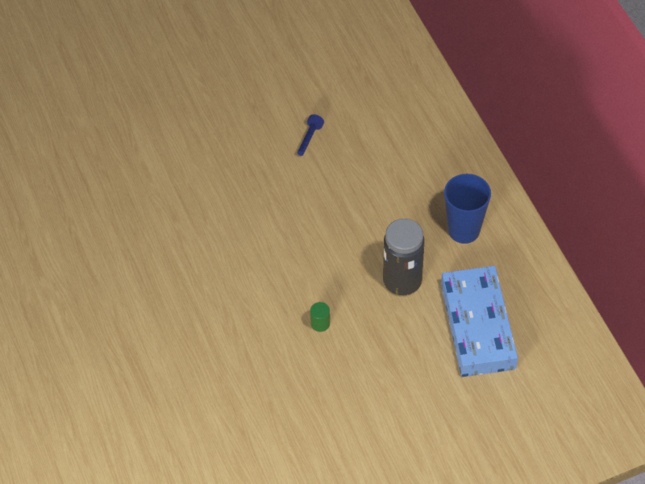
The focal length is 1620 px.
If you stretched a string from the jar at (403,256) straight to the point at (298,344), how long would it be?
It comes to 0.2 metres.
From this vantage point, how far off is the point at (391,263)?
About 2.6 metres.
What distance separates the bolt at (314,125) from the camera?
Its depth is about 2.8 metres.
What's the depth to the jar at (403,256)?
Approximately 2.5 metres.
Camera distance of the box at (479,321)?
About 2.6 metres from the camera.
Could you estimate how far the cup at (466,206) is from the camera?
Maybe 2.7 metres.
Estimate how far from the lens the point at (176,340) is.
It's 2.6 metres away.
The point at (572,387) — depth?
Estimated at 2.5 metres.
